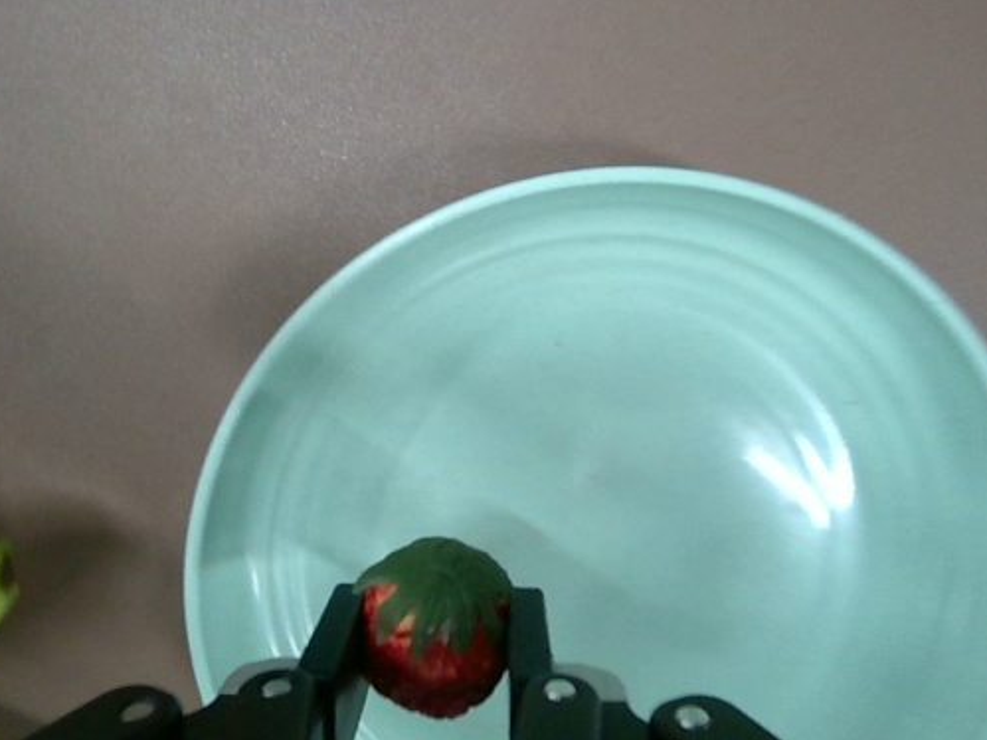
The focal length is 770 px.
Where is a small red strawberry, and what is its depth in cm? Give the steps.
Position in the image: (436, 598)
Opposite edges: (422, 714), (437, 536)
Apparent size = sqrt((437 - 422)**2 + (714 - 536)**2) = 179 px
Actual size ~ 3.3 cm
Distance from the camera = focal length * actual size / apparent size = 770 * 3.3 / 179 = 14.2 cm
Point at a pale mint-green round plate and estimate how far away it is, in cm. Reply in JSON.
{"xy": [718, 426], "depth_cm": 19.1}
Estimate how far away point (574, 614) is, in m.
0.198
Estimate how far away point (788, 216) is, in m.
0.165
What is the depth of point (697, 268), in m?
0.179
